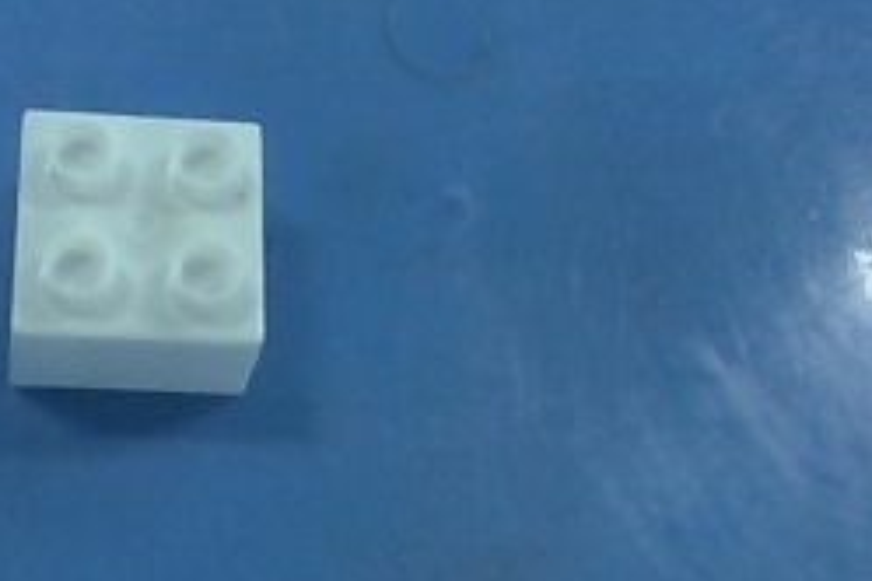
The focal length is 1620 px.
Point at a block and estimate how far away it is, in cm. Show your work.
Position in the image: (134, 208)
Opposite edges: (135, 390), (145, 118)
Size in pixels = √((145 − 135)² + (390 − 118)²) = 272 px
Real size ≈ 3.6 cm
Depth = focal length × real size / size in pixels = 1620 × 3.6 / 272 = 21.4 cm
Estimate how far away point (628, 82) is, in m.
0.249
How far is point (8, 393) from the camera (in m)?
0.216
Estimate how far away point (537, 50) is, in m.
0.249
